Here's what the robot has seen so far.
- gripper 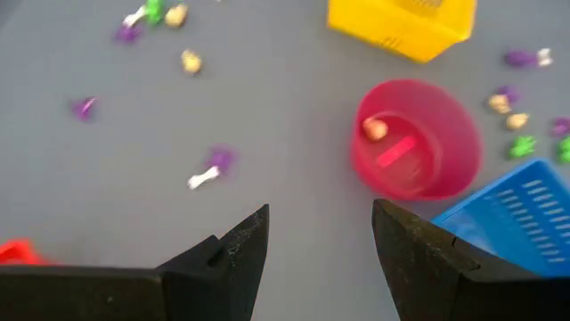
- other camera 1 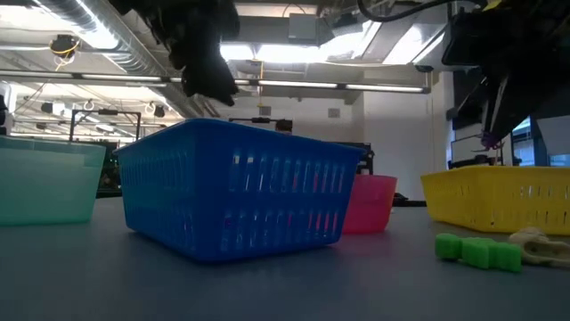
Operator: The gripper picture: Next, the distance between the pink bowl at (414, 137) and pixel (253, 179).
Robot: 0.173 m
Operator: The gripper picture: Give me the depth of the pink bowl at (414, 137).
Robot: 0.303 m
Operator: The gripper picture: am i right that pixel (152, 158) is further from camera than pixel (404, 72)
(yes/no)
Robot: no
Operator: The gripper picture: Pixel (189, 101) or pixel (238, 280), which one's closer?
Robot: pixel (238, 280)
